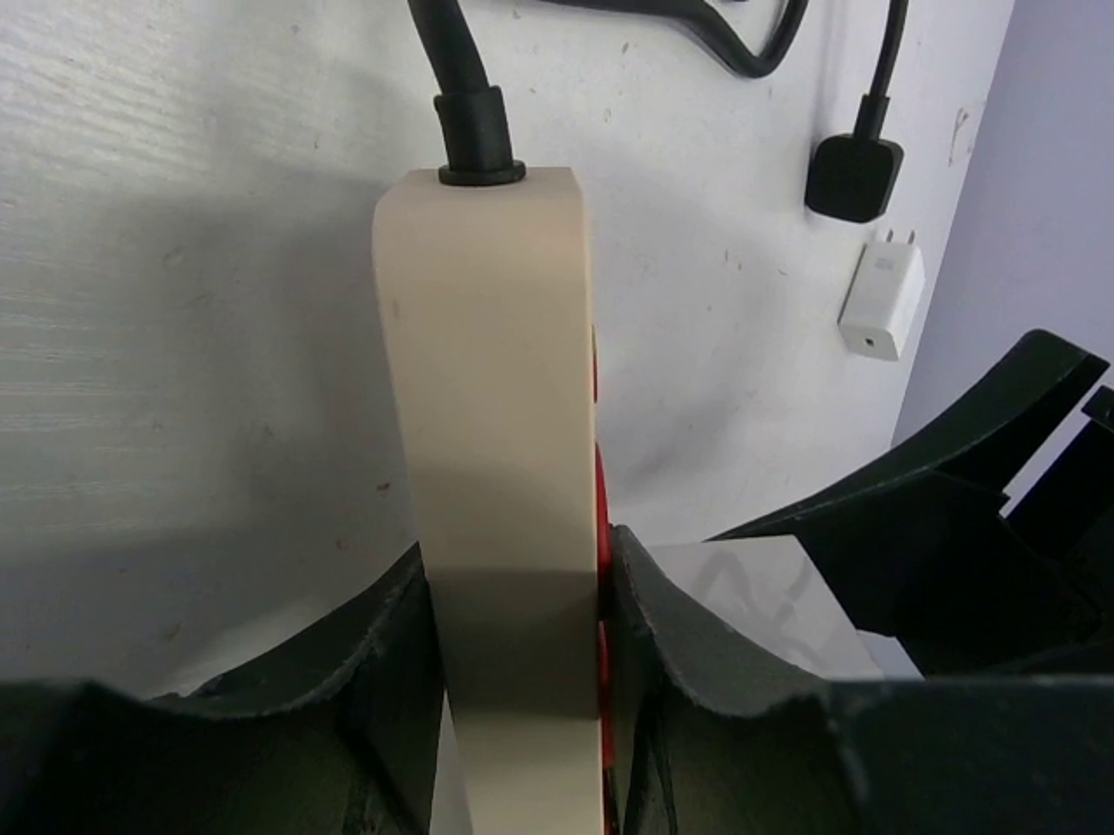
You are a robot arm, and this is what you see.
Input: Turning the picture a quarter turn counterclockwise, is the small white charger @ (888, 287) then below or above the cream-coloured plastic socket strip @ (481, 268)?
[1] above
[2] below
Output: [1] above
Input: If a finger tracing straight across the picture must touch the cream-coloured plastic socket strip @ (481, 268) before the small white charger @ (888, 287), does it start from the left or right?
[1] left
[2] right
Output: [1] left
